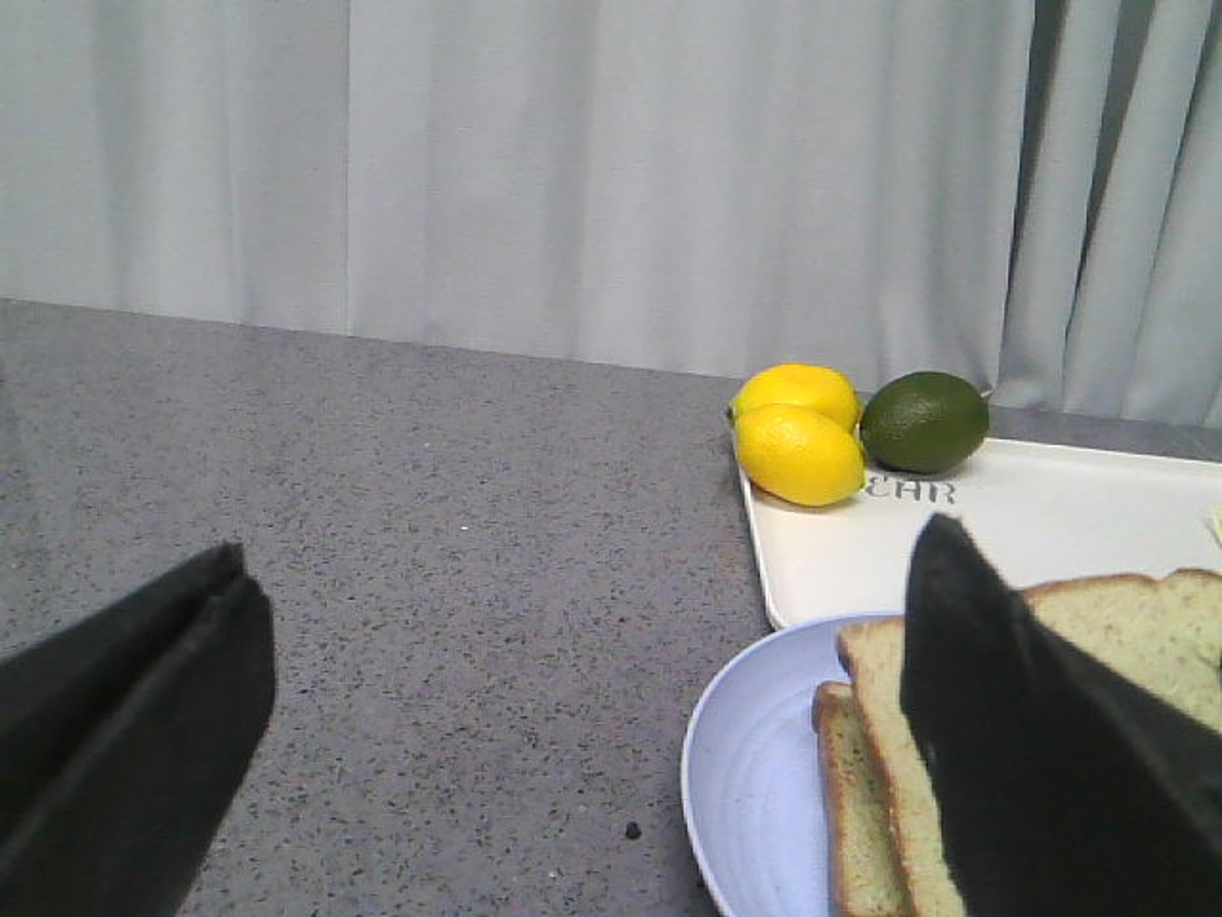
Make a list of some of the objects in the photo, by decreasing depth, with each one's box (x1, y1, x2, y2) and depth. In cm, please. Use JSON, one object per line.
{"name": "white cutting board", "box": [741, 439, 1222, 629], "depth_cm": 59.3}
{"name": "green avocado", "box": [859, 371, 989, 474], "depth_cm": 59.2}
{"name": "yellow lemon", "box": [729, 363, 861, 432], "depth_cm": 59.0}
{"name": "yellow lemon", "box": [735, 403, 865, 506], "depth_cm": 54.1}
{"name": "light blue plate", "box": [682, 615, 876, 917], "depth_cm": 34.6}
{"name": "bread slice", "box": [838, 569, 1222, 917], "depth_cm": 32.0}
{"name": "bread slice", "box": [813, 682, 911, 917], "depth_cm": 29.4}

